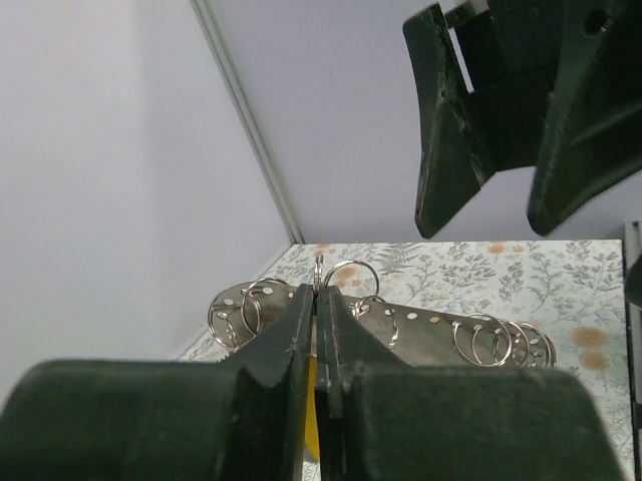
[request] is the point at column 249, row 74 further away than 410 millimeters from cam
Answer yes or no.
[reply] Yes
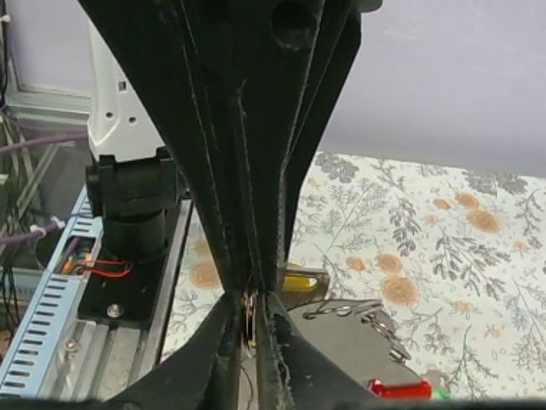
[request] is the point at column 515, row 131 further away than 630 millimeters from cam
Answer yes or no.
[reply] Yes
